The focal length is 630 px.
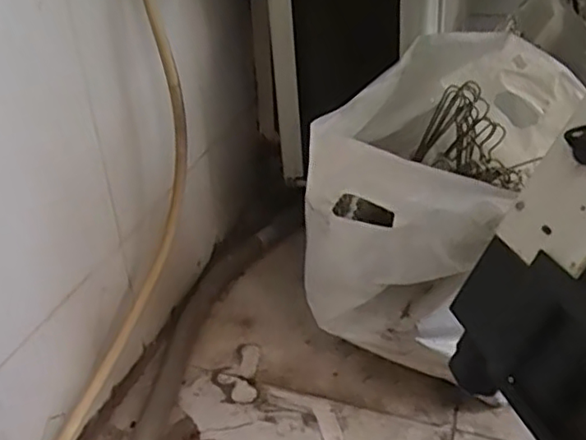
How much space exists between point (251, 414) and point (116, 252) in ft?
1.000

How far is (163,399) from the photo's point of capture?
93.4cm

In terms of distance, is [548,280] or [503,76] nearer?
[548,280]

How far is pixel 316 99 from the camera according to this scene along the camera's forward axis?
3.794 feet

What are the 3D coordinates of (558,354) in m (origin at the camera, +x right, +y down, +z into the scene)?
(0.214, 0.109, 0.525)

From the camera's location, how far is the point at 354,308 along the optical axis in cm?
86.5

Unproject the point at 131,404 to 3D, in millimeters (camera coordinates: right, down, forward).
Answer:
(-236, 269, 923)

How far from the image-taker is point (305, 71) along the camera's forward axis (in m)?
1.142

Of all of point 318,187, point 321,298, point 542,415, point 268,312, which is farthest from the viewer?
point 268,312

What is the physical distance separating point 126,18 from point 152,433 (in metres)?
0.663

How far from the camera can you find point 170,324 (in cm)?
109.4

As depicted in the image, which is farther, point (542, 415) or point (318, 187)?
point (318, 187)

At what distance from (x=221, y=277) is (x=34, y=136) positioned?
0.473 m

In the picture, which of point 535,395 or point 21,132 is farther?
point 21,132

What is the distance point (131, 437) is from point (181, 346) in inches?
8.17

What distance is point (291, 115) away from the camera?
117.0 cm

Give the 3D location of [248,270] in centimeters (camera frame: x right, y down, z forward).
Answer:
(-8.5, 9.7, 120.5)

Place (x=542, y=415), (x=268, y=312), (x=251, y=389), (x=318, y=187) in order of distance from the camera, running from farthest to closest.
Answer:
(x=268, y=312) > (x=251, y=389) > (x=318, y=187) > (x=542, y=415)

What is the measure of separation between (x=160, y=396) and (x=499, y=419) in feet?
1.590

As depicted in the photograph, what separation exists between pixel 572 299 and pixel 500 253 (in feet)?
0.278

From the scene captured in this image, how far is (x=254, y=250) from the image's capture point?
4.031ft

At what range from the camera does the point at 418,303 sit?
86.9 centimetres

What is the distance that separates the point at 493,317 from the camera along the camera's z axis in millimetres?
593
